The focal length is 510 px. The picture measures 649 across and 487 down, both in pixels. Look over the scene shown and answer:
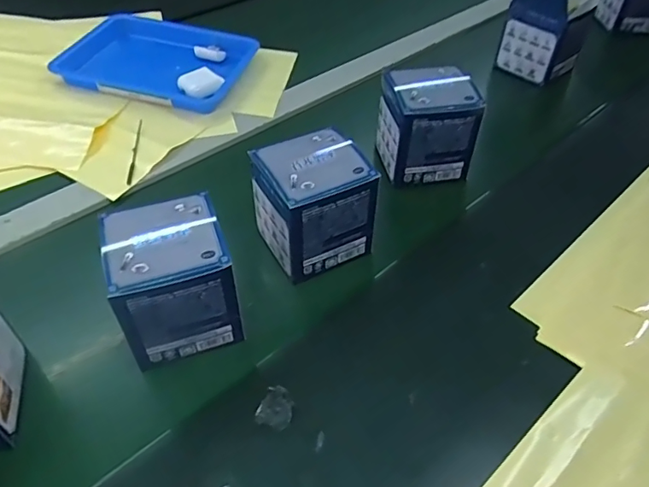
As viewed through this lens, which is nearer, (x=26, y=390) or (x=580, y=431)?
(x=580, y=431)

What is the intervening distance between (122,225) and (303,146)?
15.8cm

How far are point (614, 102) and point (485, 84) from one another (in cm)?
16.8

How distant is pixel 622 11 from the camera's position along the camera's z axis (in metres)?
0.733

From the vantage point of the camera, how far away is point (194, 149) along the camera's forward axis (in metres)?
0.566

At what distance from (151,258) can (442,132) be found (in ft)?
0.964

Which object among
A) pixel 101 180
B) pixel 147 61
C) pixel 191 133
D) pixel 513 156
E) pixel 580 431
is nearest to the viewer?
pixel 580 431

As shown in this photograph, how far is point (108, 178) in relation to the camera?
522mm

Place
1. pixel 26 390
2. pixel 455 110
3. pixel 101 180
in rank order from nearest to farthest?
pixel 26 390
pixel 455 110
pixel 101 180

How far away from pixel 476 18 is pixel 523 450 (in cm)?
56.1

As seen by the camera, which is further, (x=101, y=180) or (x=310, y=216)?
(x=101, y=180)

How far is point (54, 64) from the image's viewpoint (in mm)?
615

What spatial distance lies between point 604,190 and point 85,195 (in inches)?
25.43

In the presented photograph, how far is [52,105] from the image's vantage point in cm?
59.2

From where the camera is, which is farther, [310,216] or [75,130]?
[75,130]

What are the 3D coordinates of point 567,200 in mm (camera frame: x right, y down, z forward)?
(365, -65, 769)

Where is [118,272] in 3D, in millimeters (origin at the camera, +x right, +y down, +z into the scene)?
(-133, 19, 331)

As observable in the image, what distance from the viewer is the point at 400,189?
20.83 inches

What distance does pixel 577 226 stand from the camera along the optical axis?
77.8 centimetres

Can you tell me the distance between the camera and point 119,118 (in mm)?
577

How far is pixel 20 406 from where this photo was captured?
368 mm

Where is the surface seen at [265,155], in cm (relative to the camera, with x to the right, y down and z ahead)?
(-4.8, -7.1, 41.8)

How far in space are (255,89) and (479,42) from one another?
1.024 ft
